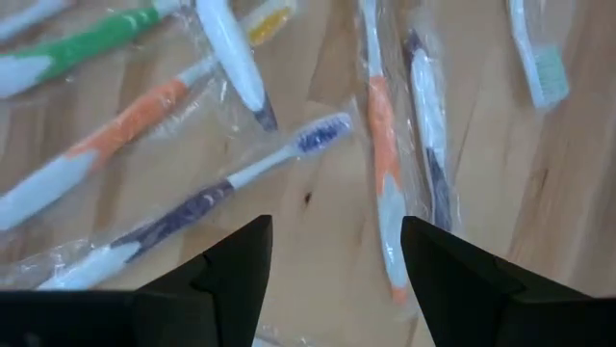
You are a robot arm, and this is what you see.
Which way is the orange-handled toothbrush @ (383,154), left or right of the gripper jaws?
(A) right (B) left
A

I need to know whether the wrapped blue-bristled toothbrush @ (192,199) is less than 20 centimetres from the hand's fingertips.
(A) Yes (B) No
A

Along the gripper's pointing direction, how far is the fingertip plane from the orange-handled toothbrush @ (383,154)?
(A) 13 centimetres (B) 3 centimetres (C) 6 centimetres (D) 1 centimetre
C

